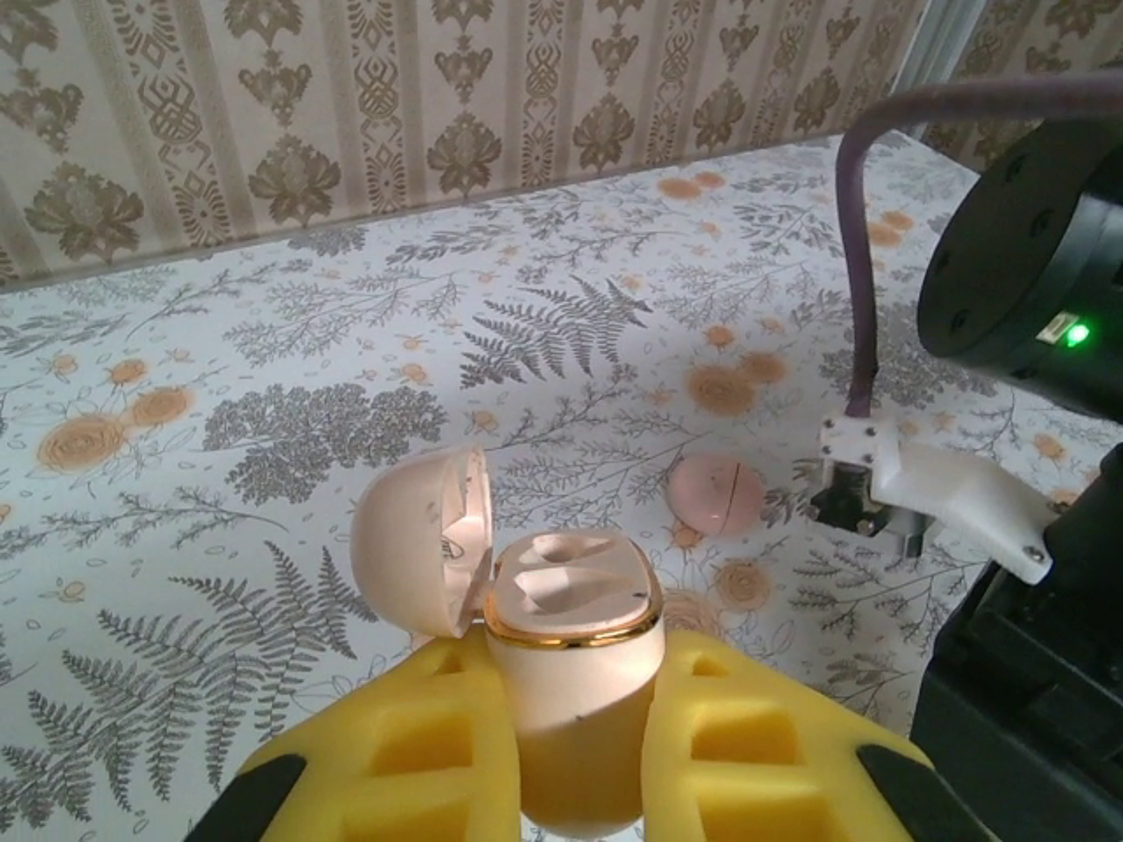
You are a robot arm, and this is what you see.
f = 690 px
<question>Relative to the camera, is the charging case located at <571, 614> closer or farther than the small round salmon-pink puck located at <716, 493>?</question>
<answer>Closer</answer>
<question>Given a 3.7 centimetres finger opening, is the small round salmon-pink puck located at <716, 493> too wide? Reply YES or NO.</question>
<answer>YES</answer>
